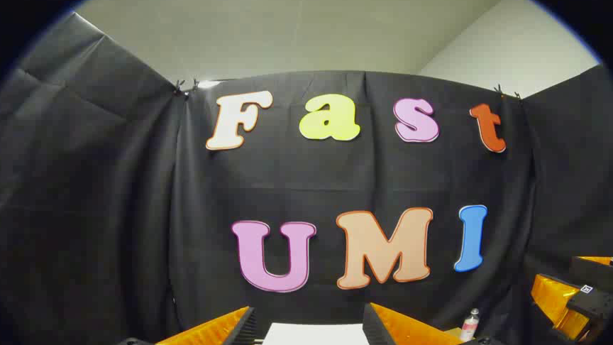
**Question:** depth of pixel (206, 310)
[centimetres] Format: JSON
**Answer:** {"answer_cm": 62.3}

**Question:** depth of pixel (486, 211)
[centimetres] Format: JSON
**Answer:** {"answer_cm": 65.9}

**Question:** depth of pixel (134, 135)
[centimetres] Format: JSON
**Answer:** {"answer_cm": 63.9}

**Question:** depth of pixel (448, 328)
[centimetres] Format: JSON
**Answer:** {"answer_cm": 55.2}

